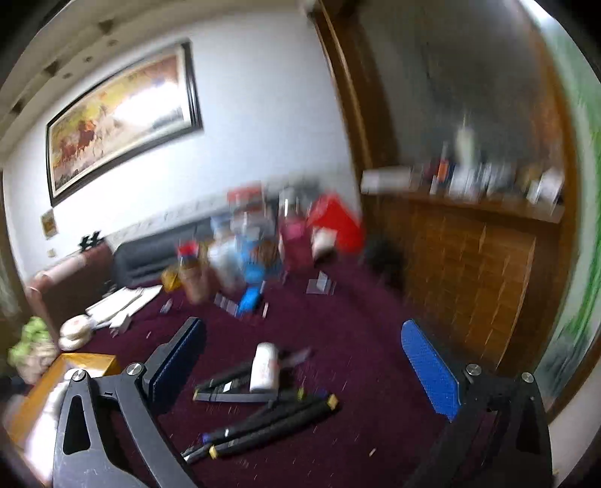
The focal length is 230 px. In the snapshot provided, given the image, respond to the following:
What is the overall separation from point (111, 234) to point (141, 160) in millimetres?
719

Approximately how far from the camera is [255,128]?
1.571m

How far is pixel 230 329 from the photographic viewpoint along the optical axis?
0.393 metres

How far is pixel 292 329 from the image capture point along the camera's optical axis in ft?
1.195

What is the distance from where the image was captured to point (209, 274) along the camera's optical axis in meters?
0.504

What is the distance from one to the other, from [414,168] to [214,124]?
1.464 meters

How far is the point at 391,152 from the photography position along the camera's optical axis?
4.292 ft

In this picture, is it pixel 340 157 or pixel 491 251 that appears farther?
pixel 340 157

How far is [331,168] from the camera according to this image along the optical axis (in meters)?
1.767

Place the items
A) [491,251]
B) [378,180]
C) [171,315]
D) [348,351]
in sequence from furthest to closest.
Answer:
[378,180] → [491,251] → [171,315] → [348,351]

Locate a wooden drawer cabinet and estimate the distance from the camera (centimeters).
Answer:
(470,270), 70.1 centimeters

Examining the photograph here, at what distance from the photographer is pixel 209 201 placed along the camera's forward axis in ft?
5.482

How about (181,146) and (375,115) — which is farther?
(181,146)

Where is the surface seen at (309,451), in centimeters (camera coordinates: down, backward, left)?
(19.2, -16.3, -0.7)

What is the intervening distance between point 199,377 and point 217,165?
1654 mm

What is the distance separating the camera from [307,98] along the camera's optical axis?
1.554m

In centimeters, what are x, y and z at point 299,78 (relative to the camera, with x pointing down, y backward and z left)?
(-144.1, -149.1, 2.5)

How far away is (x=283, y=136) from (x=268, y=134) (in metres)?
0.113
